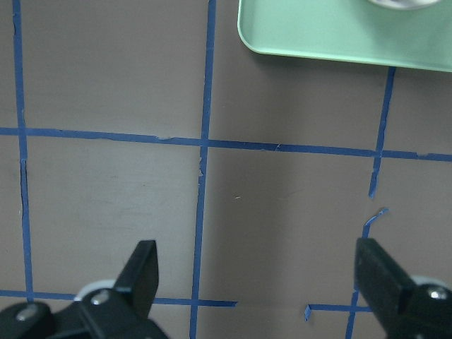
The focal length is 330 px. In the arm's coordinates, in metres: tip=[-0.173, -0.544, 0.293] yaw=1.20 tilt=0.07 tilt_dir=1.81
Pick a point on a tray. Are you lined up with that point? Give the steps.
Tray: pixel (339, 34)
Going straight down, the gripper lands at: (233, 161)
Gap right in the image ~ 0.137 m
Gap up in the image ~ 0.159 m
Image right, in the arm's axes = (cos(yaw), sin(yaw)) = (cos(1.20), sin(1.20)) = (0.362, 0.932)
Image up, in the arm's axes = (-sin(yaw), cos(yaw)) = (-0.932, 0.362)
Move = gap right * image right + gap up * image up = 0.137 * (0.362, 0.932) + 0.159 * (-0.932, 0.362) = (-0.099, 0.185) m
Target = tip + move = (-0.173, -0.544) + (-0.099, 0.185) = (-0.272, -0.359) m
Distance to move = sqrt((-0.099)**2 + 0.185**2) = 0.210 m
Lined up (within 0.02 m)? 0.210 >= 0.02, so no
